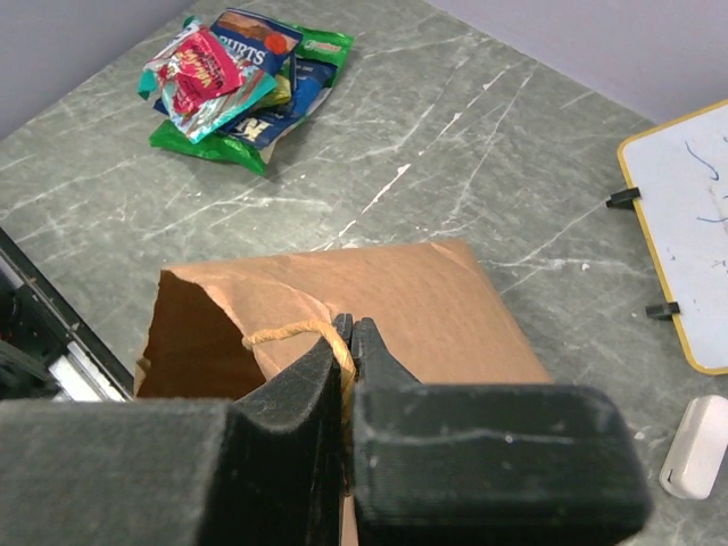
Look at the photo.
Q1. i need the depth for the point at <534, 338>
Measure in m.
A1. 0.507

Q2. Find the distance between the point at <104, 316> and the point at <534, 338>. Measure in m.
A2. 0.514

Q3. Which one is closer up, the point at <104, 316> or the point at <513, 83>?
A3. point at <104, 316>

